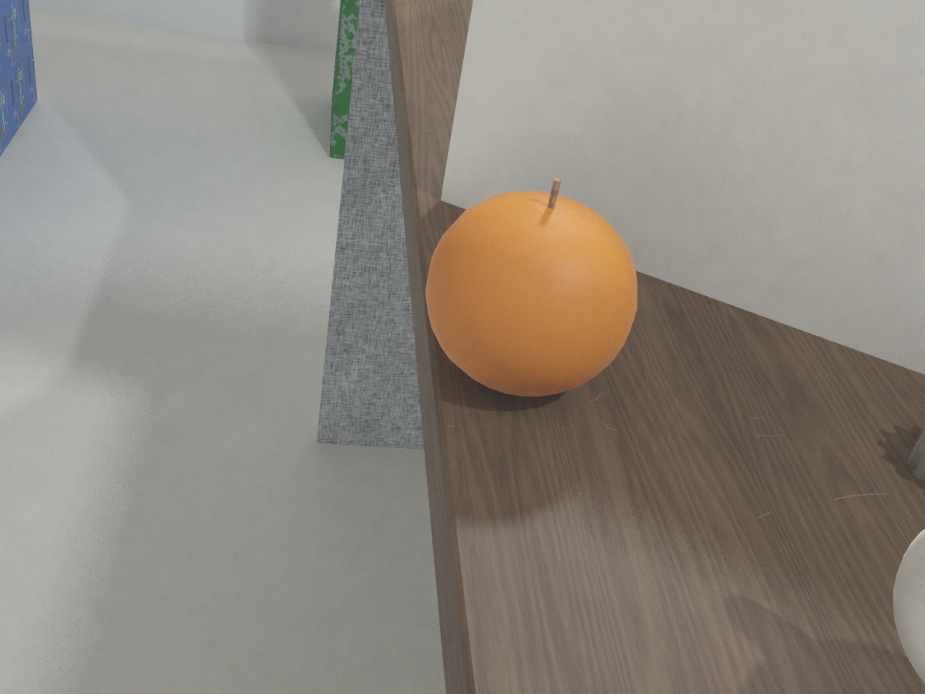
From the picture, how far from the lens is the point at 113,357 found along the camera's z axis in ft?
4.863

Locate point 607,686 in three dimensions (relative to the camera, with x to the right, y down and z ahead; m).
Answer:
(0.038, 0.090, 0.263)

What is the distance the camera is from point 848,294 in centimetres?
41.6

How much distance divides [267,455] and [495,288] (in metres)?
1.092

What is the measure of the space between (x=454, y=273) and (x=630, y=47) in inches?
5.63

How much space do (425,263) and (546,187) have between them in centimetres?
6.9

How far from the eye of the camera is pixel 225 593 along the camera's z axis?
116.2cm

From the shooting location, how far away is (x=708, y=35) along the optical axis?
0.391 m

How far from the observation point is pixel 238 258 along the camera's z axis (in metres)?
1.761

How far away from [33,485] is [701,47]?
3.623 ft

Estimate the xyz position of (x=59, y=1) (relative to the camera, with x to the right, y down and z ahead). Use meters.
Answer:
(-1.043, -0.895, 2.582)

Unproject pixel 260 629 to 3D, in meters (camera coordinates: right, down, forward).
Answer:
(-0.228, 0.320, 1.129)

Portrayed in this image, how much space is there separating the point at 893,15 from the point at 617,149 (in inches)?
4.61

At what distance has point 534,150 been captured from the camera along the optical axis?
445mm

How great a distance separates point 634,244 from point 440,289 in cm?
14.2

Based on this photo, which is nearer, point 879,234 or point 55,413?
point 879,234

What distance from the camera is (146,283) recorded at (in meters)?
1.653

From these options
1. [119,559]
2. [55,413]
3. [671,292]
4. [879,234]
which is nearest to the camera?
[879,234]

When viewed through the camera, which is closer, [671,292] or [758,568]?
[758,568]

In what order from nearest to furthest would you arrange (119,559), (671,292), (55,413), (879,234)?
1. (879,234)
2. (671,292)
3. (119,559)
4. (55,413)

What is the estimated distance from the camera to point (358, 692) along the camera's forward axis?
1082 mm

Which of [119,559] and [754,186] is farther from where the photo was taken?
[119,559]

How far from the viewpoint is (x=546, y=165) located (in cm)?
44.6
